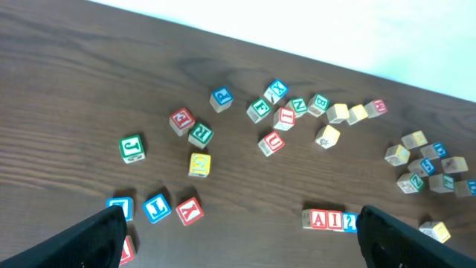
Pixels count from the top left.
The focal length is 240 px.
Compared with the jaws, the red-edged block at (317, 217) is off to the right.
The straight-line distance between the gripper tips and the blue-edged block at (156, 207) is two hundred seventy-seven millimetres.
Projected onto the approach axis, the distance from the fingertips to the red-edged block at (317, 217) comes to two hundred twenty-five millimetres.
